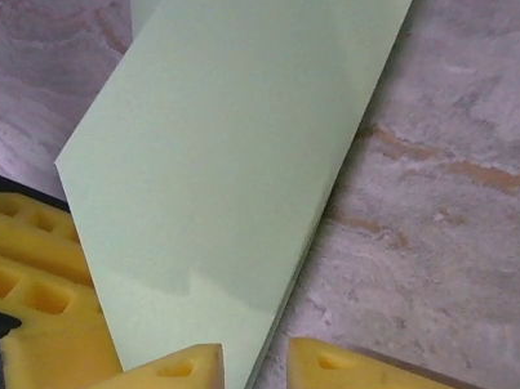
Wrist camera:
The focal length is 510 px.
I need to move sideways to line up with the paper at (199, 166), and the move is one centimetre to the left.
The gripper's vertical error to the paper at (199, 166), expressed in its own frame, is three centimetres up.
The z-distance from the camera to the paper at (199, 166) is ten centimetres.
